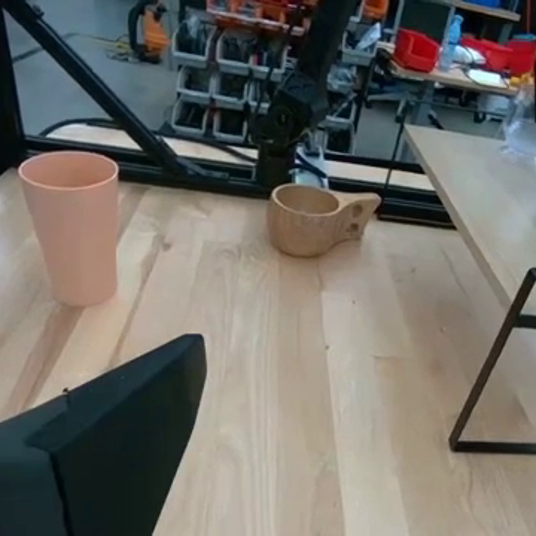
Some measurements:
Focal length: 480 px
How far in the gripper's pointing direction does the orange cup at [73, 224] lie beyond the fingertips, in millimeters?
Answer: 299 mm.
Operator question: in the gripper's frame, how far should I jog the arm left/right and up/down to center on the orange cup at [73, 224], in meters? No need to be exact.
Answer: 0.23 m left and 0.05 m down.
